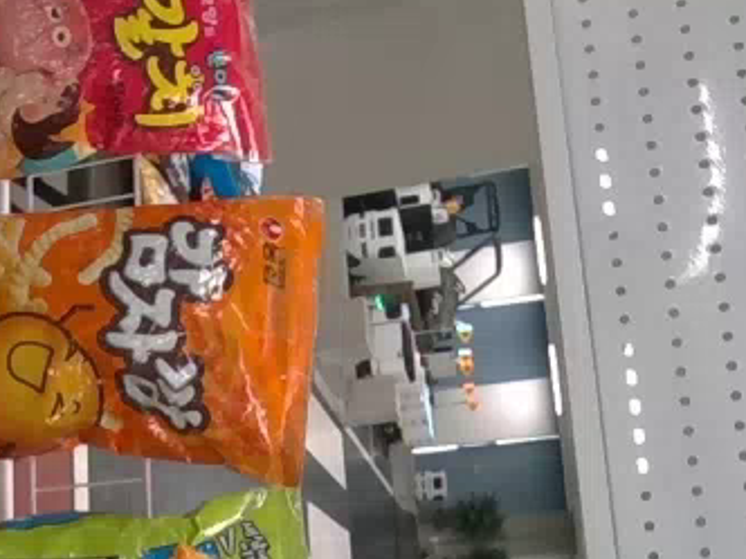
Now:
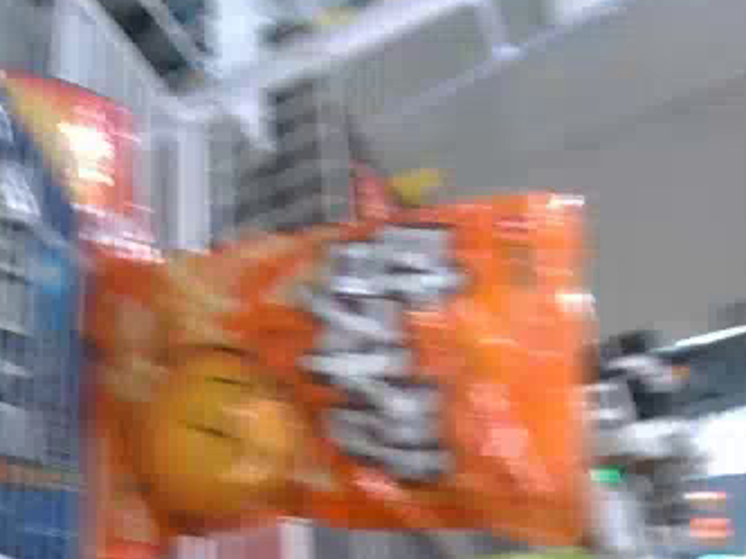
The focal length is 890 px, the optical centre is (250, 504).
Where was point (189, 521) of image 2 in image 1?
[6, 448]
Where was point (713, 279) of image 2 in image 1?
[482, 144]
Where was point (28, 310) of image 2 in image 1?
out of view
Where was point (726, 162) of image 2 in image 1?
[503, 36]
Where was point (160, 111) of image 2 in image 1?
out of view
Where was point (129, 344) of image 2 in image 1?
out of view
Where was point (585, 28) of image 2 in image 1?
out of view
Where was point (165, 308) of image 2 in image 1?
out of view
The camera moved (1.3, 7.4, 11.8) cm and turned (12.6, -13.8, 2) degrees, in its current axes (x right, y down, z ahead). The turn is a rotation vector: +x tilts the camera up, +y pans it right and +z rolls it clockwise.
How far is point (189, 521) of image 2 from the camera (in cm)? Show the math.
Match in image 1: (6, 448)
Lens distortion: small
Corrected for the turn = (6, 448) rotated by (-12.6, 13.8, -2) degrees = (227, 649)
Disparity in y = 649 - 521 = 128 px
Pixels from centre = 649 - 504 = 145 px
Depth = (focal length * move down - pixels from centre * move ahead) / disparity = (890 * 7.4 - 145 * 11.8) / 128 = (6586 - 1711) / 128 = 4875 / 128 = 38.1 cm
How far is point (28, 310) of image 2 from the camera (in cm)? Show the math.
Match in image 1: out of view, so can't triangulate
Estimated depth: about 44.1 cm
